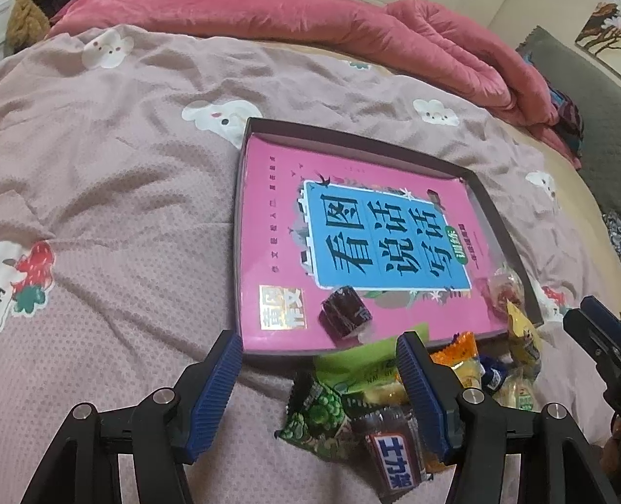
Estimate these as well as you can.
| pixel (x=338, y=381) or pixel (x=332, y=267) in front | Pixel (x=338, y=381) |
| closer: pixel (x=104, y=394) or pixel (x=434, y=488) | Pixel (x=104, y=394) |
| viewer distance to pixel (x=172, y=142) | 23.8cm |
| distance from pixel (x=332, y=267) to pixel (x=172, y=142) | 17.9cm |
